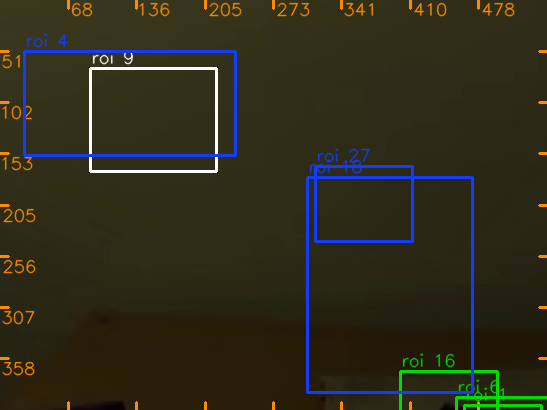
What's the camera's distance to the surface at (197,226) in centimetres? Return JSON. {"answer_cm": 58.5}
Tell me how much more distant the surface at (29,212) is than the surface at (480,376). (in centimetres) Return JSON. {"answer_cm": 16.1}
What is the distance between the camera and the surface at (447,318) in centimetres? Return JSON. {"answer_cm": 58.2}
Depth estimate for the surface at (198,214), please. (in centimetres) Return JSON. {"answer_cm": 58.3}
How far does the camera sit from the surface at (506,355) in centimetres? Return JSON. {"answer_cm": 48.8}
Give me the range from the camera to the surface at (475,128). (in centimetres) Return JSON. {"answer_cm": 53.4}
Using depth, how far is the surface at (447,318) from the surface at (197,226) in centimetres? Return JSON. {"answer_cm": 30.5}
